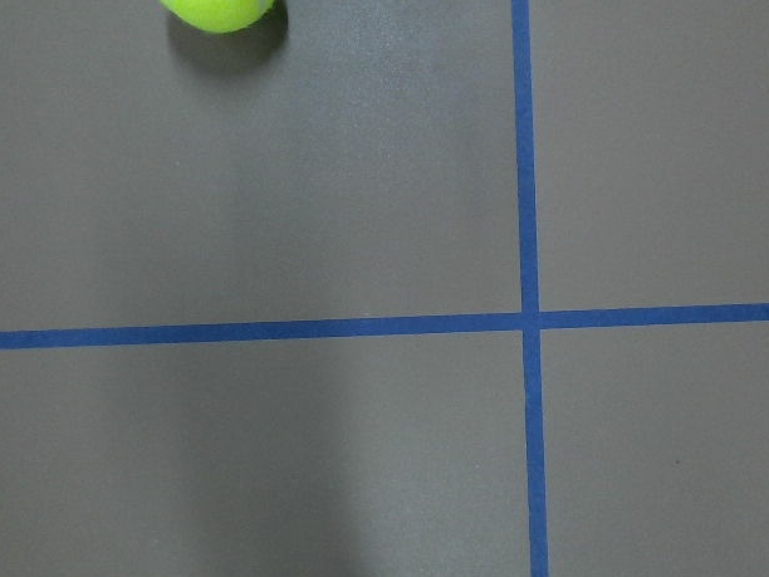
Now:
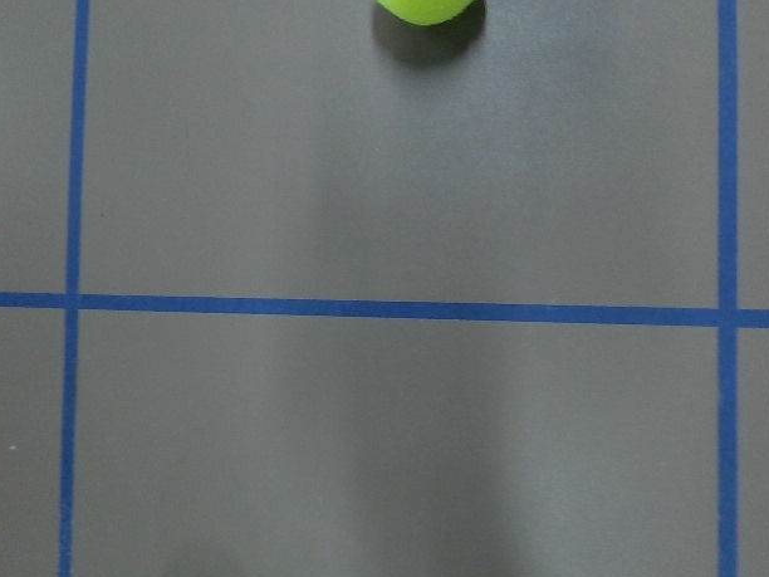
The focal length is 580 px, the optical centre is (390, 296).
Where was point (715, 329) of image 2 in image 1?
[520, 333]
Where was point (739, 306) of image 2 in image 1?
[540, 308]
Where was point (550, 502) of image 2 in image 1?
[376, 512]
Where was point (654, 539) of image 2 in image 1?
[474, 538]
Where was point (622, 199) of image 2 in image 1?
[430, 209]
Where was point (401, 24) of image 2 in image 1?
[195, 32]
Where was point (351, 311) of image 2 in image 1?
[163, 334]
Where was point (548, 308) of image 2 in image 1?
[364, 321]
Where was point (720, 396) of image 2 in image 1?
[528, 396]
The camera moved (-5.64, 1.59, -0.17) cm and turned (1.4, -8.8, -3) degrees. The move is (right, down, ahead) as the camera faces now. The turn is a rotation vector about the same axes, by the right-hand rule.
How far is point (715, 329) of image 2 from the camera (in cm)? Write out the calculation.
Same point in image 1: (520, 333)
Lens distortion: small
Without the rotation = (520, 333) rotated by (-1.4, 8.8, 3) degrees = (615, 359)
Disparity in x = 615 - 715 = -100 px
Pixels from centre = 615 - 390 = 225 px
Depth = (focal length * move right - pixels from centre * move ahead) / disparity = (580 * (-5.64) - 225 * (-0.17)) / (-100) = (-3271.2 - (-38.25)) / (-100) = -3232.95 / (-100) = 32.3 cm
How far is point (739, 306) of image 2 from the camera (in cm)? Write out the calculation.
Same point in image 1: (540, 308)
Lens distortion: small
Without the rotation = (540, 308) rotated by (-1.4, 8.8, 3) degrees = (639, 334)
Disparity in x = 639 - 739 = -100 px
Pixels from centre = 639 - 390 = 249 px
Depth = (focal length * move right - pixels from centre * move ahead) / disparity = (580 * (-5.64) - 249 * (-0.17)) / (-100) = (-3271.2 - (-42.33)) / (-100) = -3228.87 / (-100) = 32.3 cm
